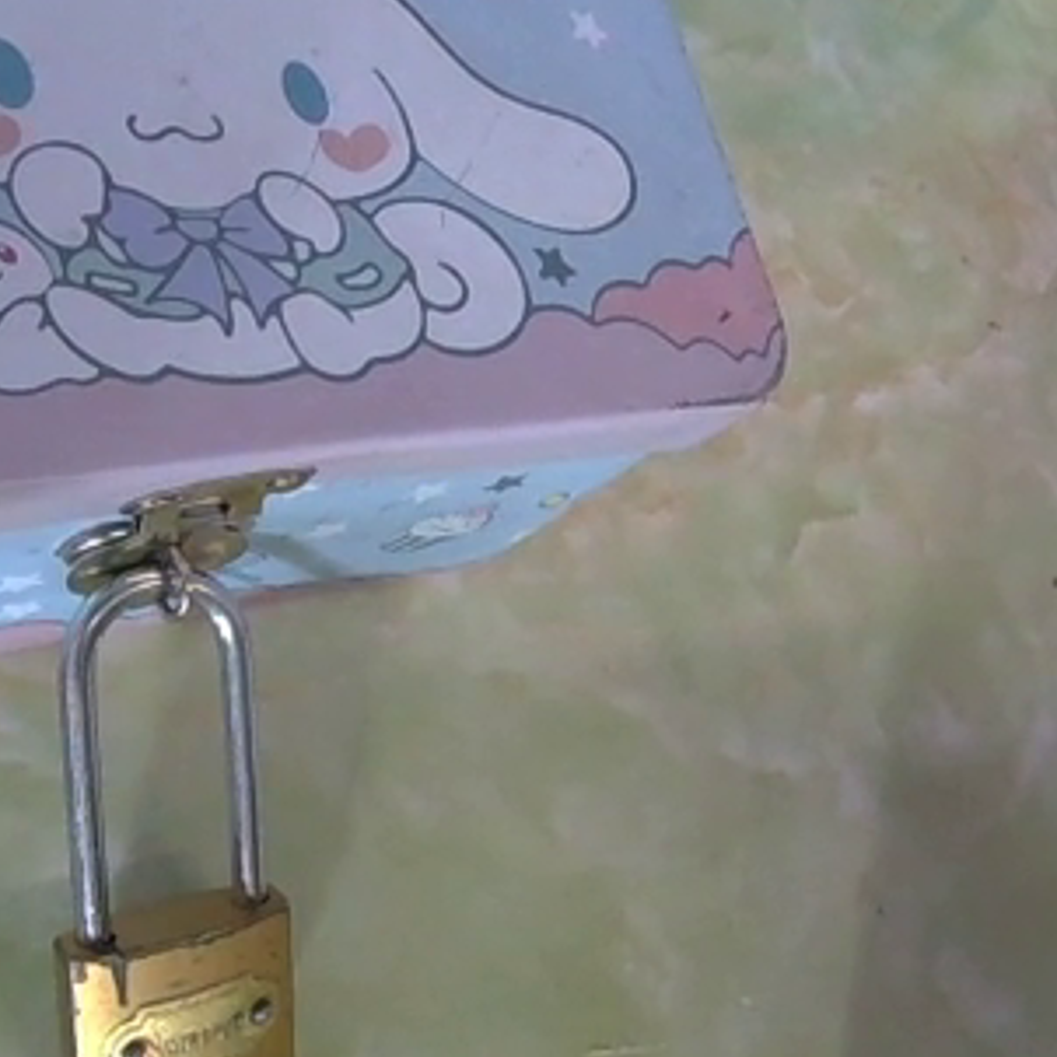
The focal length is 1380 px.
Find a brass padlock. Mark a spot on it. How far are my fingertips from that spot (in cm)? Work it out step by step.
Where the fingertips would meet: pixel (603, 1020), depth ≈ 9.5 cm
Brass padlock: pixel (180, 985), depth ≈ 17.6 cm
Ahead = object depth - fingertip depth = 17.6 - 9.5 = 8.1 cm
Right of the fingertips ≈ -5.4 cm
Down from the fingertips ≈ 2.1 cm
Distance = √(ahead² + right² + down²) = √(8.1² + (-5.4)² + 2.1²) = 10.0 cm
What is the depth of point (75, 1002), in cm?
17.0
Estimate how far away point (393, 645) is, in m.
0.233
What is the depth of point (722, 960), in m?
0.250
